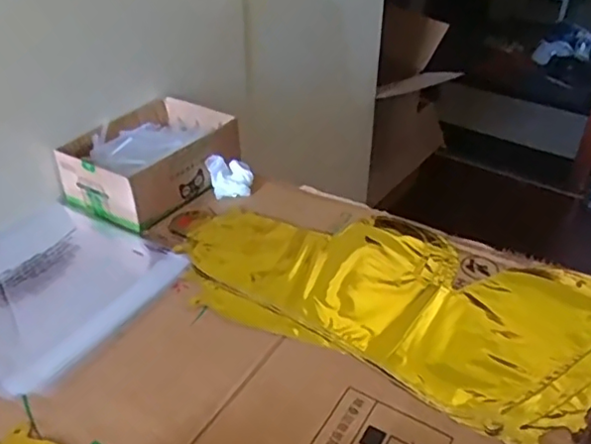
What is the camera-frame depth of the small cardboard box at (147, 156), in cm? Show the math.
Opposite edges: (69, 203), (233, 115)
True span across the line of sight ≈ 22.5 cm
Span in pixels = √((233 − 69)² + (203 − 115)²) = 186 px
Focal length ≈ 600 px
Distance = focal length × true span ÷ span in pixels = 600 × 22.5 ÷ 186 = 72.6 cm
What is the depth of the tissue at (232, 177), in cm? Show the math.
Opposite edges: (209, 175), (253, 175)
True span across the line of sight ≈ 5.3 cm
Span in pixels = 253 − 209 = 44 px
Distance = focal length × true span ÷ span in pixels = 600 × 5.3 ÷ 44 = 72.3 cm
